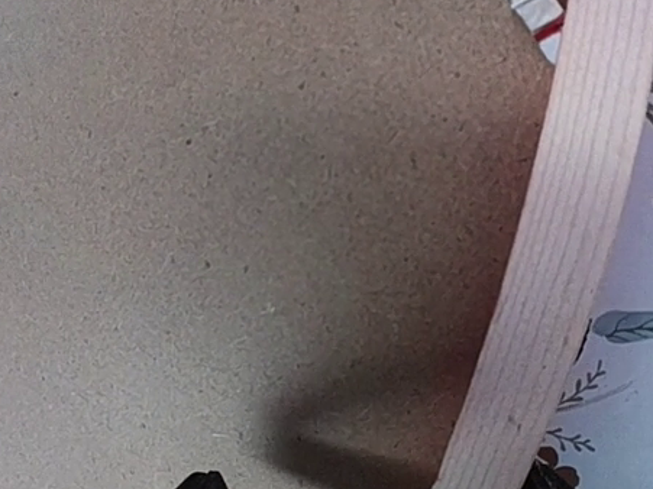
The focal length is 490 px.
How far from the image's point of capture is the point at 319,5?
100 millimetres

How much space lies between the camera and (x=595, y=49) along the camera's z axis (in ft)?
0.236

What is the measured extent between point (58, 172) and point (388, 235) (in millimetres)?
105

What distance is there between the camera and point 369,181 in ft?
0.326

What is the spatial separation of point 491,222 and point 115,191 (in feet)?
0.316

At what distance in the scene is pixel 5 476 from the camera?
0.169 m

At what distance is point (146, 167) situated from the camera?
12.1 cm

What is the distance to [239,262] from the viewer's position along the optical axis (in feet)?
0.367

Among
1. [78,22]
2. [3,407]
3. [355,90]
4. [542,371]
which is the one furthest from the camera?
[3,407]

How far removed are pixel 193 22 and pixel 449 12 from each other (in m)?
0.063

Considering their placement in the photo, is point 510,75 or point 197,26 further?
point 197,26

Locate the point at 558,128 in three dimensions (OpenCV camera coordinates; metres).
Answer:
(0.039, -0.020, 0.077)

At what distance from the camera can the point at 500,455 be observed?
0.081 metres

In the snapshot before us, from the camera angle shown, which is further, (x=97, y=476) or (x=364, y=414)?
(x=97, y=476)

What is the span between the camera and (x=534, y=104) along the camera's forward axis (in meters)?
0.086

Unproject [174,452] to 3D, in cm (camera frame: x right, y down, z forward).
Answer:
(-4.3, 5.7, 12.5)

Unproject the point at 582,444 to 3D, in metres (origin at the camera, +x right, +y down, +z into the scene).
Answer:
(0.054, 0.043, 0.089)

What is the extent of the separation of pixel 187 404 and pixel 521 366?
0.276 feet

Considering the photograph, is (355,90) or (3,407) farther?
(3,407)

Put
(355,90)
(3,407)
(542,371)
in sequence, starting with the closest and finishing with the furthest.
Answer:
(542,371) < (355,90) < (3,407)

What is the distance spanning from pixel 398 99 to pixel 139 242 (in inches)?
2.94

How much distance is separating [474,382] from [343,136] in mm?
55

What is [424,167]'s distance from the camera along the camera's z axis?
0.095 m
